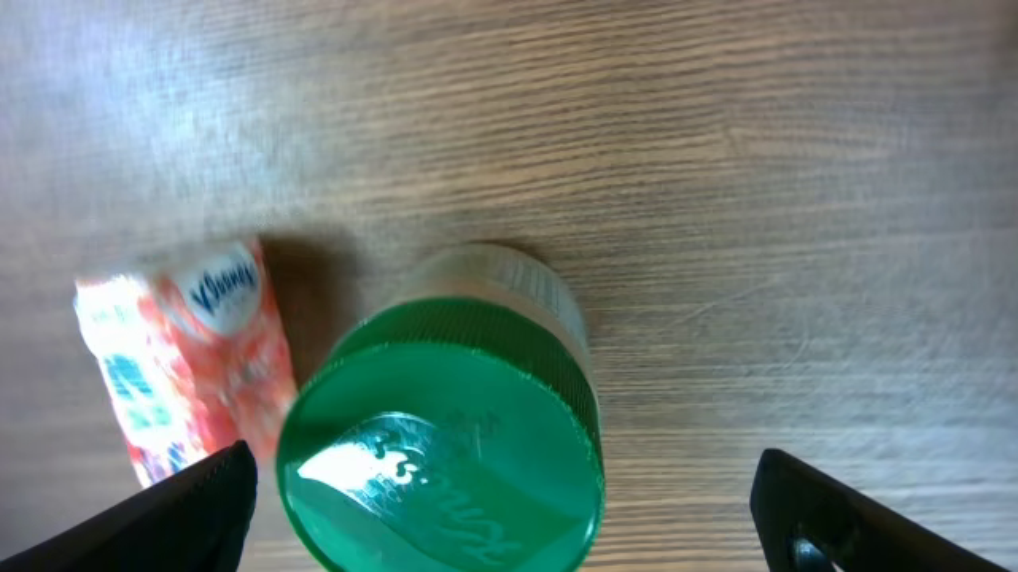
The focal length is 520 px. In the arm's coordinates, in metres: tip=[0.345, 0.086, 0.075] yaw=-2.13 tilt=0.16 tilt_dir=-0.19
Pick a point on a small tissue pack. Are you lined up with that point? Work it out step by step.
Small tissue pack: at (182, 374)
Where the gripper would land: (503, 471)
Error right in the picture ≈ -0.087 m
Error up in the picture ≈ -0.001 m
Picture right, in the arm's axes = (cos(yaw), sin(yaw)) = (cos(-2.13), sin(-2.13)) = (-0.531, -0.848)
Picture up, in the arm's axes = (-sin(yaw), cos(yaw)) = (0.848, -0.531)
Move = error right × picture right + error up × picture up = -0.087 × (-0.531, -0.848) + (-0.001) × (0.848, -0.531) = (0.045, 0.074) m
Goal = tip + move = (0.345, 0.086) + (0.045, 0.074) = (0.390, 0.160) m
Distance to move = √(0.045² + 0.074²) = 0.087 m
Lined up (within 0.02 m)? 0.087 ≥ 0.02, so no
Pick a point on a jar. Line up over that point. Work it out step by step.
Jar: at (442, 429)
Where the gripper would land: (503, 471)
Error right in the picture ≈ -0.010 m
Error up in the picture ≈ 0.009 m
Picture right, in the arm's axes = (cos(yaw), sin(yaw)) = (cos(-2.13), sin(-2.13)) = (-0.531, -0.848)
Picture up, in the arm's axes = (-sin(yaw), cos(yaw)) = (0.848, -0.531)
Move = error right × picture right + error up × picture up = -0.010 × (-0.531, -0.848) + 0.009 × (0.848, -0.531) = (0.013, 0.004) m
Goal = tip + move = (0.345, 0.086) + (0.013, 0.004) = (0.358, 0.090) m
Distance to move = √(0.013² + 0.004²) = 0.014 m
Lined up before the move (within 0.02 m)? 0.014 < 0.02, so yes
